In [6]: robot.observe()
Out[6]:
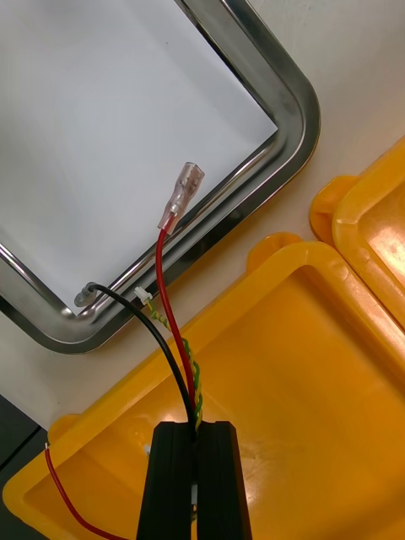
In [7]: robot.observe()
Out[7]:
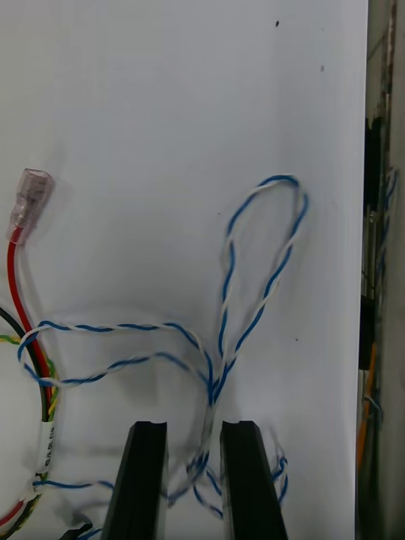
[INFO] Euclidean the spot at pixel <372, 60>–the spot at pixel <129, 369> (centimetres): 11.7
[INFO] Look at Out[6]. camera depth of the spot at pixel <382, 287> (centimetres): 19.6
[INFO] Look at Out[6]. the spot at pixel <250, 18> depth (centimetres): 18.8
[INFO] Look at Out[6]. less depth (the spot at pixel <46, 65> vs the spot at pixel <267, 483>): spot at pixel <46, 65>
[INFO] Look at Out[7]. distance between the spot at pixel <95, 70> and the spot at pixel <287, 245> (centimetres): 7.4
